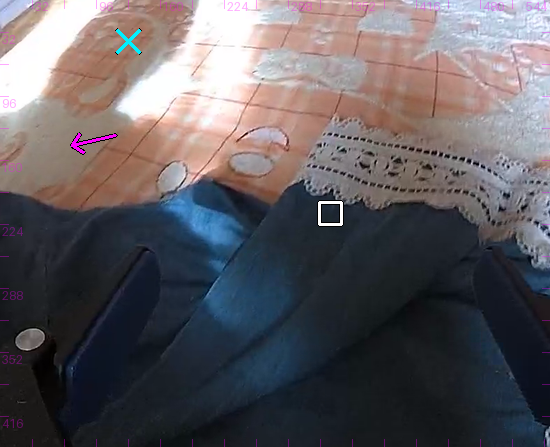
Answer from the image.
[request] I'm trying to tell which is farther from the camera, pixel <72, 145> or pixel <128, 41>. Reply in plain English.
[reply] Pixel <128, 41>, by depth.
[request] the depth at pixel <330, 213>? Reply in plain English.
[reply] Its depth is about 0.246 m.
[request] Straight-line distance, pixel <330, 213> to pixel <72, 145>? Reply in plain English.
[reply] It comes to 0.265 m.
